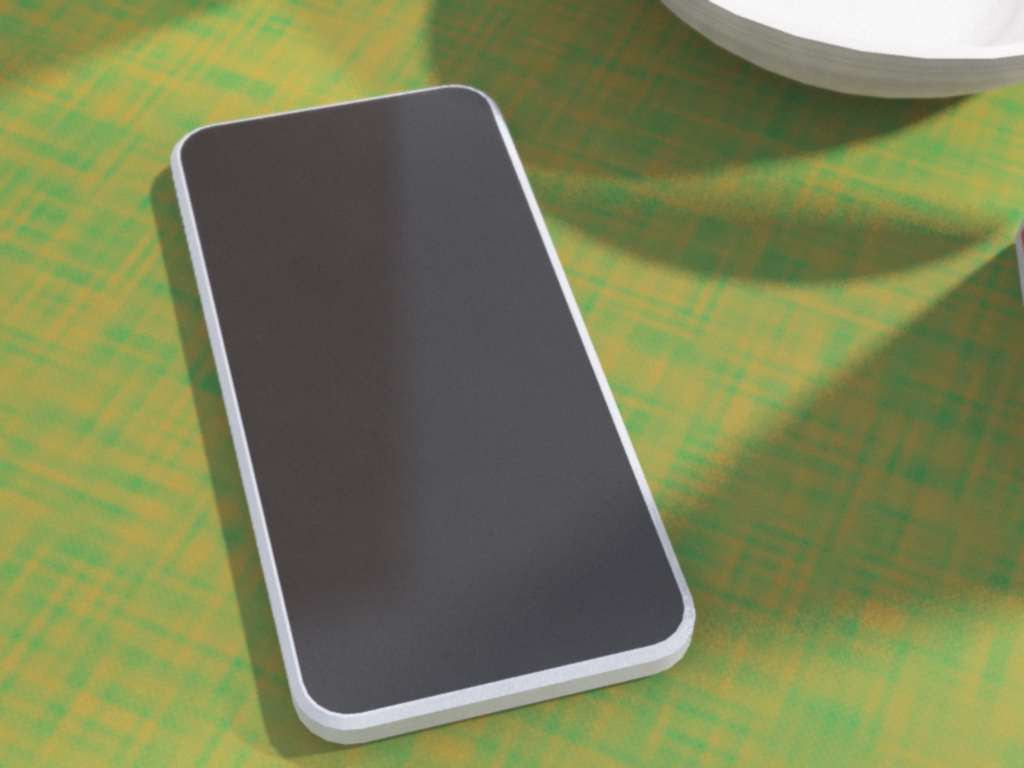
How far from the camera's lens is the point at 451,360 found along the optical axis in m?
0.343

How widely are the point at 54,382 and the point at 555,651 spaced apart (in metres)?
0.113

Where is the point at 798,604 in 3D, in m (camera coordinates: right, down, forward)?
(0.051, 0.039, 0.321)

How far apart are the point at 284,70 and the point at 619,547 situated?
147 millimetres

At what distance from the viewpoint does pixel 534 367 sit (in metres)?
0.342

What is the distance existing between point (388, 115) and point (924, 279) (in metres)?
0.116

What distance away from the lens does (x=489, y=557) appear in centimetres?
31.6

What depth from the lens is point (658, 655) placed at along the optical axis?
30.6 cm

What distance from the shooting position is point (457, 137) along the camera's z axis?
14.95 inches

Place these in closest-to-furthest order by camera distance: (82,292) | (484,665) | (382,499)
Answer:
(484,665) < (382,499) < (82,292)

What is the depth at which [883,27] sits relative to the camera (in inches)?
16.22

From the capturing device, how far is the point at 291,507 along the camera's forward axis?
32.1cm

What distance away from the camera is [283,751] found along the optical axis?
0.301 meters

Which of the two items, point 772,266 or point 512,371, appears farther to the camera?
point 772,266

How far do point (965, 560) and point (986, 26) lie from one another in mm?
144

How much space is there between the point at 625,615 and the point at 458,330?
0.227ft

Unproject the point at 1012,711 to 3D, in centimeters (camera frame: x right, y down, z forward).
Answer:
(8.5, 5.6, 30.9)

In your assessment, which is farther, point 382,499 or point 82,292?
point 82,292

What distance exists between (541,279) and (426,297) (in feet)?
0.075

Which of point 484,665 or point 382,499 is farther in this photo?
point 382,499

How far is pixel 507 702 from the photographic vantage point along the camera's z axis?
0.303 m

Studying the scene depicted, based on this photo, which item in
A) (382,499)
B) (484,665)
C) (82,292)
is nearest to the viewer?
(484,665)

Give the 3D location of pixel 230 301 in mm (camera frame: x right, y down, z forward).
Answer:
(-54, -16, 350)
